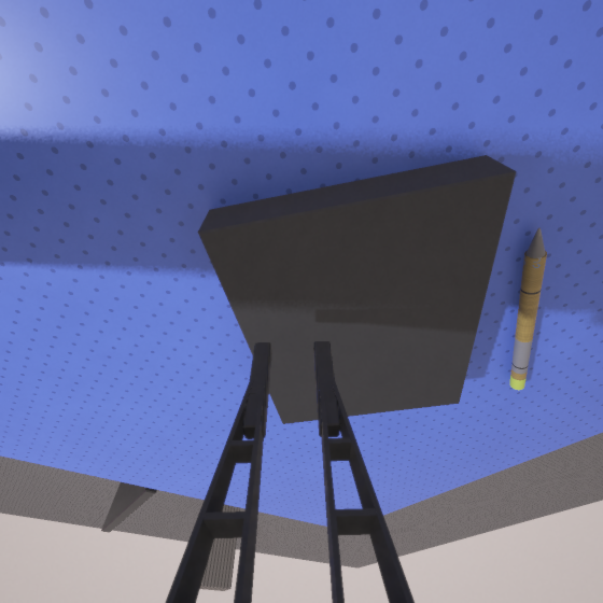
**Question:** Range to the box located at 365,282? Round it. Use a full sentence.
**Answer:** Measured from the camera, the box located at 365,282 is 0.14 metres away.

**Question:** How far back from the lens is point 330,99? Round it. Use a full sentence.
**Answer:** The z-distance from the camera to point 330,99 is 0.12 metres.

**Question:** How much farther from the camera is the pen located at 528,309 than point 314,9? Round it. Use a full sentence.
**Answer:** The front-to-back separation from point 314,9 back to the pen located at 528,309 is 0.07 metres.

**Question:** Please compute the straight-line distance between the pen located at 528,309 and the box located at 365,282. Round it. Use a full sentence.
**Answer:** The distance separating the pen located at 528,309 and the box located at 365,282 is roughly 0.11 metres.

